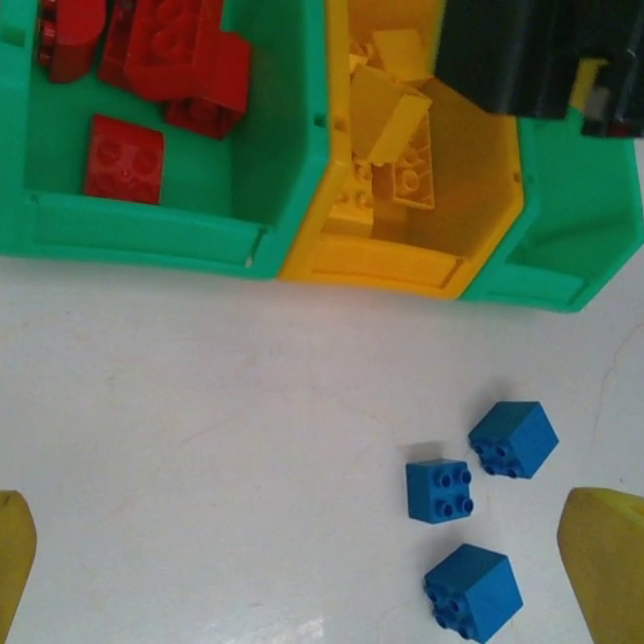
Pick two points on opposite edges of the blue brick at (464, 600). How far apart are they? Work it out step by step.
Real size: about 5.4 cm
Edge pixels: (437, 622), (509, 564)
Size in pixels = sqrt((509 - 437)^2 + (622 - 564)^2) = 92 px
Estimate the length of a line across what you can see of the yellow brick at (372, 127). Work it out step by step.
Real size: about 4.0 cm
Edge pixels: (358, 156), (395, 82)
Size in pixels = sqrt((395 - 358)^2 + (156 - 82)^2) = 83 px
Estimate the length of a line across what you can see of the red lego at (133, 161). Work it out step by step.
Real size: about 3.1 cm
Edge pixels: (89, 155), (162, 165)
Size in pixels = sqrt((162 - 89)^2 + (165 - 155)^2) = 74 px
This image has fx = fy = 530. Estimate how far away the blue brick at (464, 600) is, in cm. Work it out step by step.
Depth = focal length * real size / size in pixels = 530 * 5.4 / 92 = 31.1 cm
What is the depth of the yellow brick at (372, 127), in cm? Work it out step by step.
Depth = focal length * real size / size in pixels = 530 * 4.0 / 83 = 25.5 cm
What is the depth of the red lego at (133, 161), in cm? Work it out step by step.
Depth = focal length * real size / size in pixels = 530 * 3.1 / 74 = 22.2 cm
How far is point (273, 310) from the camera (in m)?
0.28
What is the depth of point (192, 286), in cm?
26.3
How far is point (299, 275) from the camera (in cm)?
25.4
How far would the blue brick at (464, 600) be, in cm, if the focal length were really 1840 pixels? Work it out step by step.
Depth = focal length * real size / size in pixels = 1840 * 5.4 / 92 = 108.0 cm
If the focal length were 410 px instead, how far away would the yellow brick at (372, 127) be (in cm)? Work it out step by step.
Depth = focal length * real size / size in pixels = 410 * 4.0 / 83 = 19.8 cm
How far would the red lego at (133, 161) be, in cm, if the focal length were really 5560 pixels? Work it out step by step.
Depth = focal length * real size / size in pixels = 5560 * 3.1 / 74 = 232.9 cm
